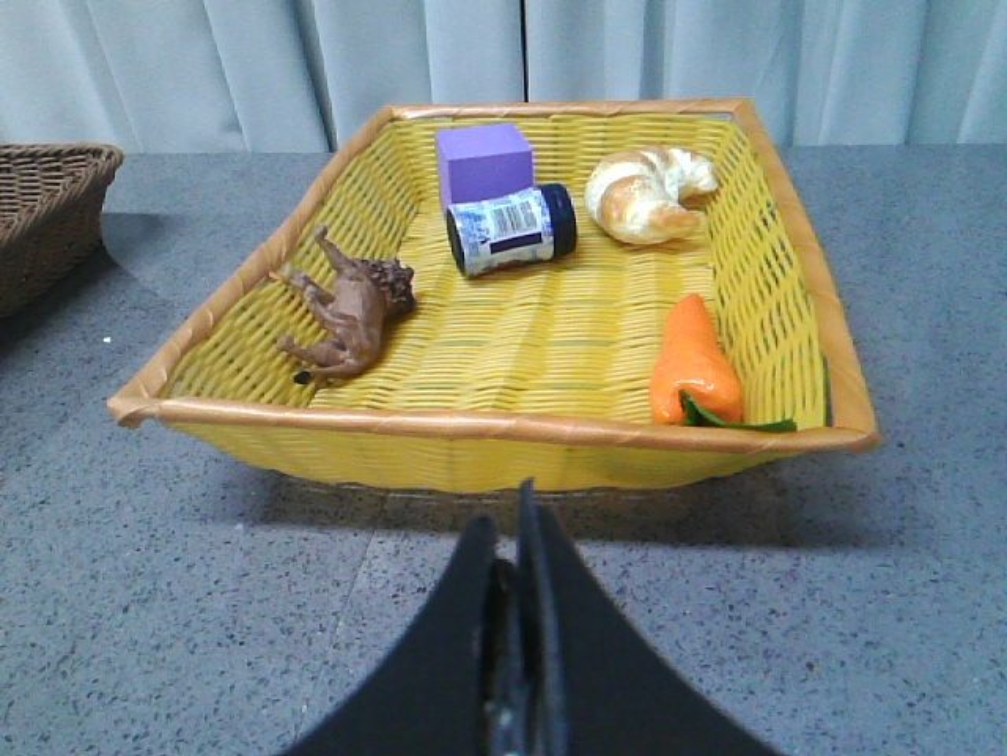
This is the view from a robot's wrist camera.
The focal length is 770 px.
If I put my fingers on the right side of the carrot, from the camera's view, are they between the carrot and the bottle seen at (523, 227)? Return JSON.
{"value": "no"}

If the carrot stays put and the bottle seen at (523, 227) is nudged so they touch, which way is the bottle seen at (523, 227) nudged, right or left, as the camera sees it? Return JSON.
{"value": "right"}

